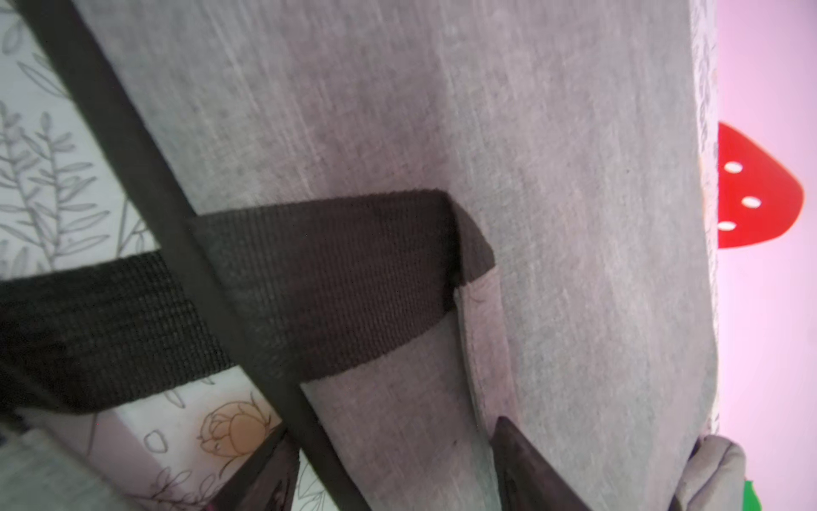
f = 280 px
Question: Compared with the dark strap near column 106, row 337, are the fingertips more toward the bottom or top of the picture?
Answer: bottom

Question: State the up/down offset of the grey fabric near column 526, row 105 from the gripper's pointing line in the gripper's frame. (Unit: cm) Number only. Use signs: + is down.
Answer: -9.0

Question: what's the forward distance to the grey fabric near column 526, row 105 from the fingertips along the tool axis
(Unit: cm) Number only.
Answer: 6.2

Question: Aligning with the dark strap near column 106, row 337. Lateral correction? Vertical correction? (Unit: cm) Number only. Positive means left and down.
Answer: [7.6, -3.9]

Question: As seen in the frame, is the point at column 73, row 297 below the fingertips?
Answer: no

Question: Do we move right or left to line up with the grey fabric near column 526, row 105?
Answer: right

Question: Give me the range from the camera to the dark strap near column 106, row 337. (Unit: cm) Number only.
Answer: 7.3

